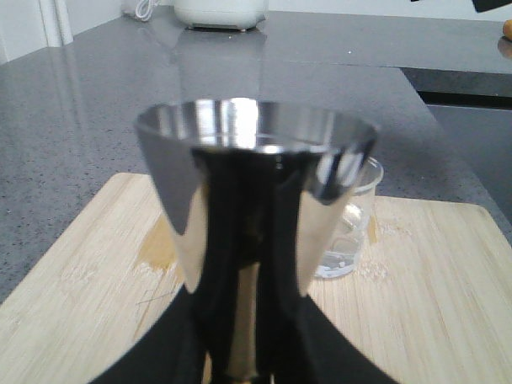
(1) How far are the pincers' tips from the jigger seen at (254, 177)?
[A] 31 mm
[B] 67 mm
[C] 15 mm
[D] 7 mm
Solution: [B]
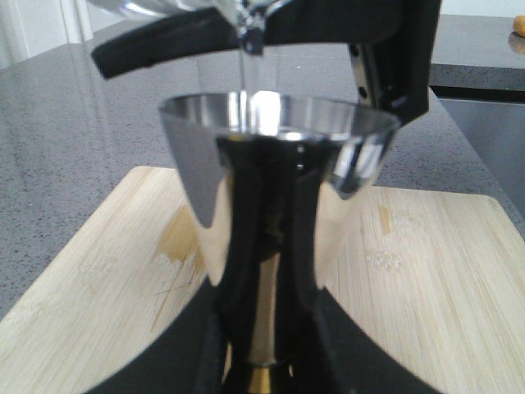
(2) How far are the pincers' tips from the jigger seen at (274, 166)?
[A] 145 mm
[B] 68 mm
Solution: [B]
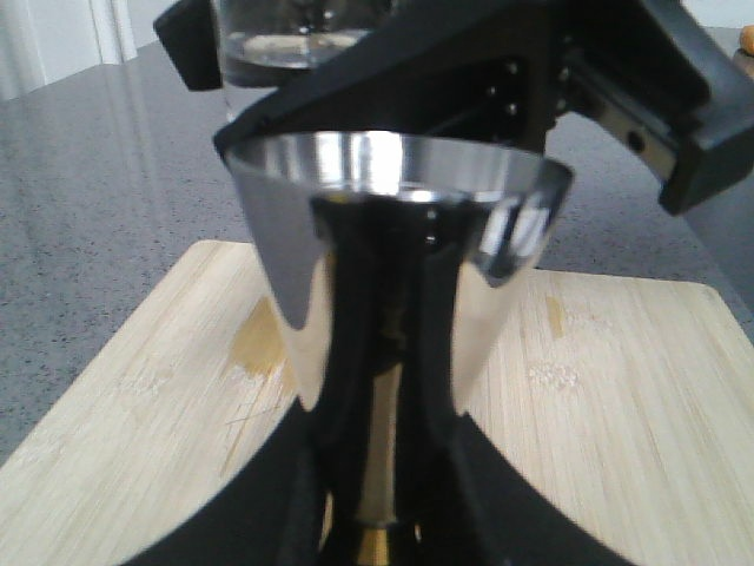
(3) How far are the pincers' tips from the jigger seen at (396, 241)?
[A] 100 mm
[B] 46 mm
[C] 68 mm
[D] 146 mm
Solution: [C]
